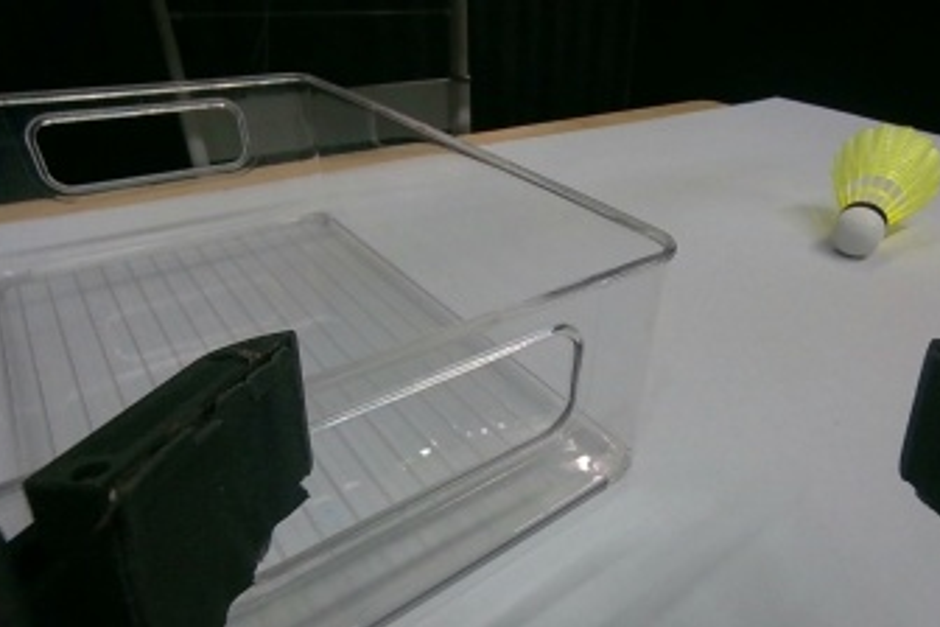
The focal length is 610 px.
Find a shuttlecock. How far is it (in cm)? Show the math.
Location: (885, 186)
Edge pixels: (841, 149), (905, 219)
Size in pixels = √((905 - 841)² + (219 - 149)²) = 95 px
True size ≈ 5.7 cm
Distance = focal length · true size / size in pixels = 610 · 5.7 / 95 = 36.6 cm
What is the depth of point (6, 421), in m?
0.199
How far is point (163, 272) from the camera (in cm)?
28.6
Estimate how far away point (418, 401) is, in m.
0.217
